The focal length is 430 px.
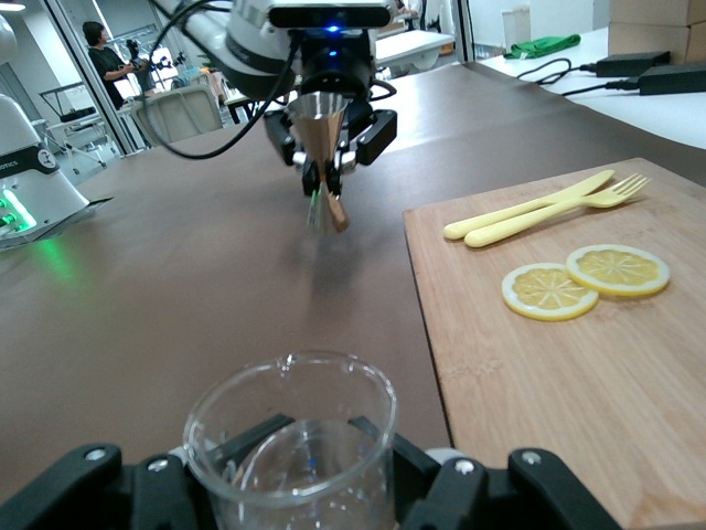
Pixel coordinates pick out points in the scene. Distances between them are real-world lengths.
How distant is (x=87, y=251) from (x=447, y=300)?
607 mm

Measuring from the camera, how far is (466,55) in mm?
1324

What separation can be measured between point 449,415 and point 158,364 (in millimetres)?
250

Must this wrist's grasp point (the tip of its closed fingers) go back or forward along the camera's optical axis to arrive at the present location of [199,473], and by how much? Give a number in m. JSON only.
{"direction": "back", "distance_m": 0.063}

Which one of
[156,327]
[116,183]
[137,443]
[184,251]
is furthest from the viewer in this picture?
[116,183]

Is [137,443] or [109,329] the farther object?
[109,329]

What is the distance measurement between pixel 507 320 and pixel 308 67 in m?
0.28

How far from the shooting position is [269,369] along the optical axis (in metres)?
0.15

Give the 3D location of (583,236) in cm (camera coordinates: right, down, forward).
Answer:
(17.2, -2.3, 32.1)

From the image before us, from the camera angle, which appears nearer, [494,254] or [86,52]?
[494,254]

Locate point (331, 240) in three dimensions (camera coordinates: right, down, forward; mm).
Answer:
(-27, -29, 468)

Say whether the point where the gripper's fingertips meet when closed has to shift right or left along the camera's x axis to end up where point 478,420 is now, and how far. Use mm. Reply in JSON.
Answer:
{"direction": "right", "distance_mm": 71}

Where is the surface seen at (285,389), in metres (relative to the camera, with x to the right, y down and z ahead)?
(-0.024, 0.042, 0.147)

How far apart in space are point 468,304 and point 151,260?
440mm

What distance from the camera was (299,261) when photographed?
0.45 meters

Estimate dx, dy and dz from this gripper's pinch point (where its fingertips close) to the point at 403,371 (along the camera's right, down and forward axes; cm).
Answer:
(4.1, 0.7, 11.1)

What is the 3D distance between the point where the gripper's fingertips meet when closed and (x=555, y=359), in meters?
0.14

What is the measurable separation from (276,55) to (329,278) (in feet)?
0.74

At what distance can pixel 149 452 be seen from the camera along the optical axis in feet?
0.89

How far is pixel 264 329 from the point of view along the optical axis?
1.166 feet

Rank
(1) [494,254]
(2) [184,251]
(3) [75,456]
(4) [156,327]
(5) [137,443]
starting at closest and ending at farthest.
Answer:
1. (3) [75,456]
2. (5) [137,443]
3. (1) [494,254]
4. (4) [156,327]
5. (2) [184,251]

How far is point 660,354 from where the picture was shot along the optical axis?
8.44 inches

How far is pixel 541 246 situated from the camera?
32.3 cm

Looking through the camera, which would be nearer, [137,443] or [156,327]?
[137,443]

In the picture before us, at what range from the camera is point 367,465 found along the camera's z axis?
0.10m

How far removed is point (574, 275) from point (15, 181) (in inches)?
36.52

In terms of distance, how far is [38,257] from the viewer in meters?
0.70
